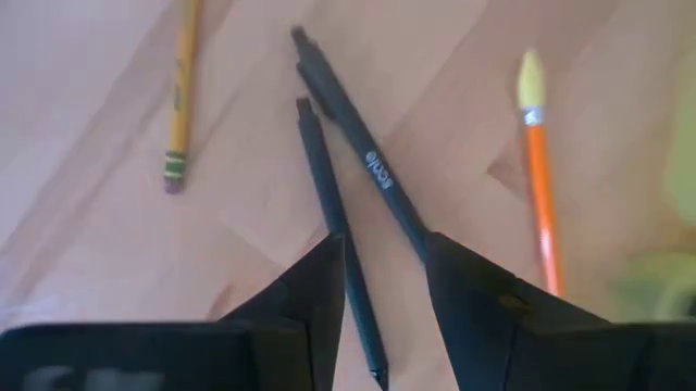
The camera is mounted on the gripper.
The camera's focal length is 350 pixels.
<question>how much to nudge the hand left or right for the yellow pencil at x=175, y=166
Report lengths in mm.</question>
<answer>Left by 89 mm.</answer>
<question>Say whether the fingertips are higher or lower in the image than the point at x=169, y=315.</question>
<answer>Higher.</answer>
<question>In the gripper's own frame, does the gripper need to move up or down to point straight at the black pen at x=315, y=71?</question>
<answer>Up.</answer>
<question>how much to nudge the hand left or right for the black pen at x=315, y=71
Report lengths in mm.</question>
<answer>Left by 24 mm.</answer>
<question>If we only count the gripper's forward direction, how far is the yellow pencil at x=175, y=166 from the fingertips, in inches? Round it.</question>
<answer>Approximately 2 in.</answer>
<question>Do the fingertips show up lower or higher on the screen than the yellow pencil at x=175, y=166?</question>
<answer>Lower.</answer>
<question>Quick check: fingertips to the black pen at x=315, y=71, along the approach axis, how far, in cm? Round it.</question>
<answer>Approximately 6 cm.</answer>
